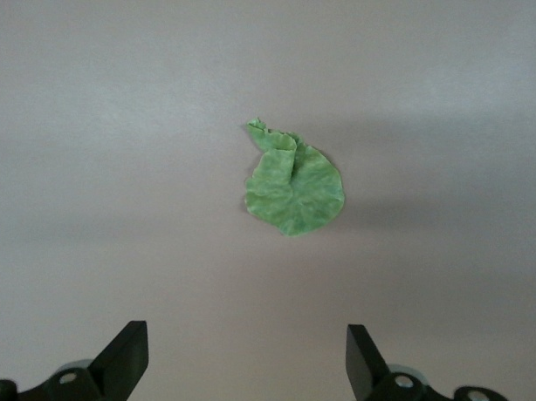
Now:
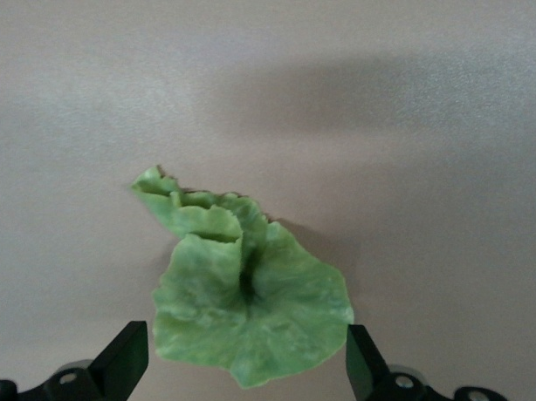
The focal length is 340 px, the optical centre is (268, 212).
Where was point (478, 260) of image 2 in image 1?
[405, 170]
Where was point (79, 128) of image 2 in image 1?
[224, 98]
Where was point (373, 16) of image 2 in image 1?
[356, 56]
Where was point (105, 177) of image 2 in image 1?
[232, 121]
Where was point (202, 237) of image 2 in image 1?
[277, 149]
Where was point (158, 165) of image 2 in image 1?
[258, 117]
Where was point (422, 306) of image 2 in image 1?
[378, 194]
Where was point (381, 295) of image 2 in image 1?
[358, 187]
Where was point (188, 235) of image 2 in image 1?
[269, 149]
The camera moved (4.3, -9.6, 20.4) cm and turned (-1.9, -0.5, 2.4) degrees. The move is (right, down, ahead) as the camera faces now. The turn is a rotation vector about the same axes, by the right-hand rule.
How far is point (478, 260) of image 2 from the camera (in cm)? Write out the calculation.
In image 1: (405, 170)
Lens distortion: small
Without the rotation = (405, 170) rotated by (1.9, 0.5, -2.4) degrees = (407, 153)
Shift in y = 153 - 260 = -107 px
Pixels from centre = 153 - 212 = -59 px
Depth = (focal length * move down - pixels from centre * move ahead) / shift = (340 * (-9.6) - (-59) * 20.4) / (-107) = (-3264 - (-1203.6)) / (-107) = -2060.4 / (-107) = 19.3 cm
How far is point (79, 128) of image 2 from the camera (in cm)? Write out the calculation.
In image 1: (224, 98)
Lens distortion: small
Without the rotation = (224, 98) rotated by (1.9, 0.5, -2.4) degrees = (221, 87)
Shift in x = 221 - 79 = 142 px
Pixels from centre = 221 - 268 = -47 px
Depth = (focal length * move right - pixels from centre * move ahead) / shift = (340 * 4.3 - (-47) * 20.4) / 142 = (1462 - (-958.8)) / 142 = 2420.8 / 142 = 17.0 cm
